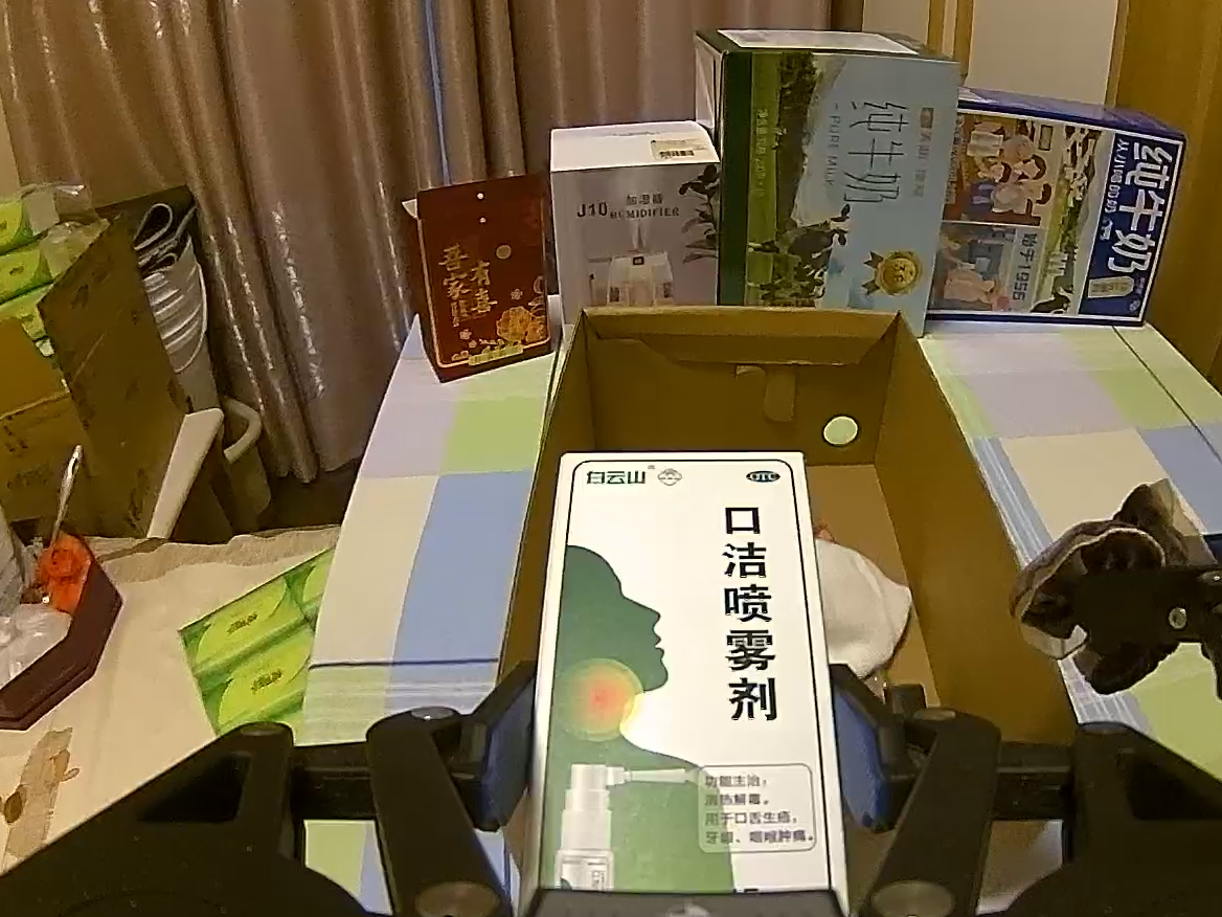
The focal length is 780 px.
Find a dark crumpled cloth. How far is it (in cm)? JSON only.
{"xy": [1118, 663], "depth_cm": 18.2}
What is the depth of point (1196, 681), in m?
0.410
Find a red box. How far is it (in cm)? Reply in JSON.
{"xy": [488, 286], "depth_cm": 62.5}
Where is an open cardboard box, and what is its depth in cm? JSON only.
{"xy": [958, 495], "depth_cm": 38.8}
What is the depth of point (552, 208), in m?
0.586
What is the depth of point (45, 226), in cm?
89.7
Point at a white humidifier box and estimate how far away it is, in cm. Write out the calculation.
Position in the image: (634, 218)
Edge pixels: (552, 227), (714, 216)
Apparent size = √((714 − 552)² + (227 − 216)²) = 162 px
Real size ≈ 13.1 cm
Distance from the camera = focal length × real size ÷ apparent size = 780 × 13.1 ÷ 162 = 63.1 cm
